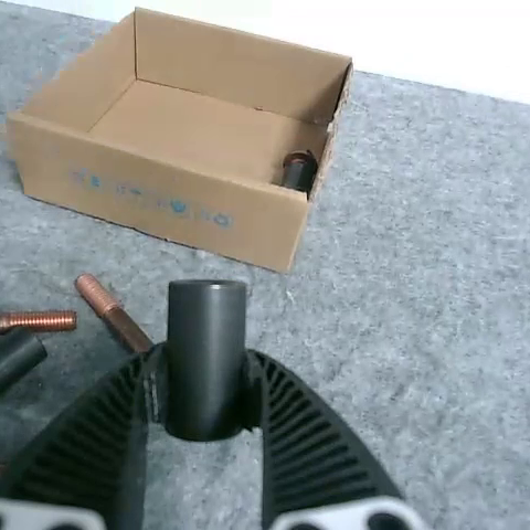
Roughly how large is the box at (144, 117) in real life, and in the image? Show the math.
Physical size ≈ 15.4 cm
Endpoints: (41, 90), (327, 167)
Size in the image = √((327 − 41)² + (167 − 90)²) = 296 px
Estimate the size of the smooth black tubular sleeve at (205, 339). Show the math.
Physical size ≈ 3.8 cm
Endpoints: (204, 441), (206, 281)
Size in the image = √((206 − 204)² + (441 − 281)²) = 160 px
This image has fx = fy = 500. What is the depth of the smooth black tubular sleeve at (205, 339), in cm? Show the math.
Distance = focal length × physical size ÷ size in the image = 500 × 3.8 ÷ 160 = 11.9 cm
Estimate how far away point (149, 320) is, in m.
0.230
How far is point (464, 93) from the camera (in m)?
0.406
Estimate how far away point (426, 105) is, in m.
0.388
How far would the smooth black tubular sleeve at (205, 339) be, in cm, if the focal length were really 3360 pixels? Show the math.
Distance = focal length × physical size ÷ size in the image = 3360 × 3.8 ÷ 160 = 79.8 cm
